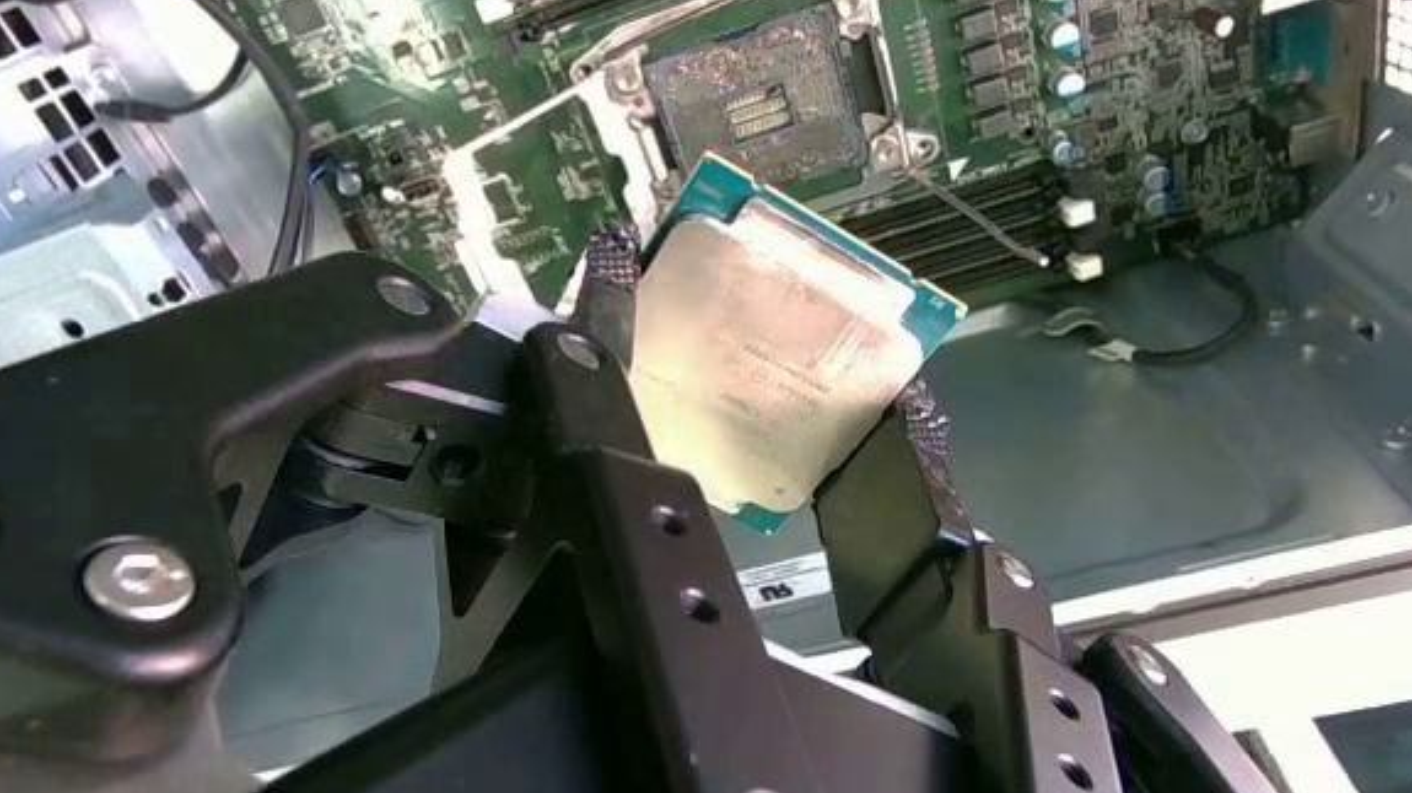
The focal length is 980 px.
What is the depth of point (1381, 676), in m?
0.225
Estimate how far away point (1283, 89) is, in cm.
29.3
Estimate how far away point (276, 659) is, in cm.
31.3
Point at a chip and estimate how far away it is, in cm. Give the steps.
Location: (791, 354)
Edges: (638, 278), (873, 426)
Apparent size = sqrt((873 - 638)^2 + (426 - 278)^2) = 278 px
Real size: about 4.3 cm
Depth = focal length * real size / apparent size = 980 * 4.3 / 278 = 15.2 cm
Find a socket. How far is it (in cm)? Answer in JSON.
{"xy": [757, 96], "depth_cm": 30.0}
